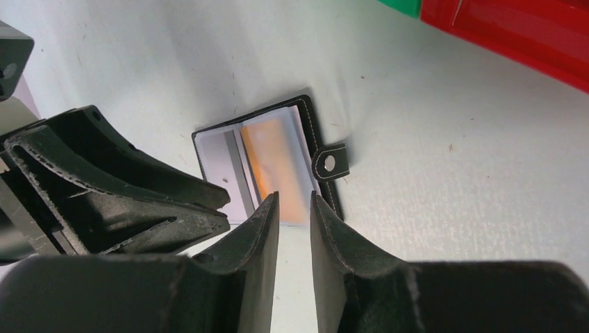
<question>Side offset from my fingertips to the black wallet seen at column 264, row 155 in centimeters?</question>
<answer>2.5 centimetres to the left</answer>
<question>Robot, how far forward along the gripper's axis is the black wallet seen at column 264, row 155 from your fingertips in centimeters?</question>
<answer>8.2 centimetres</answer>
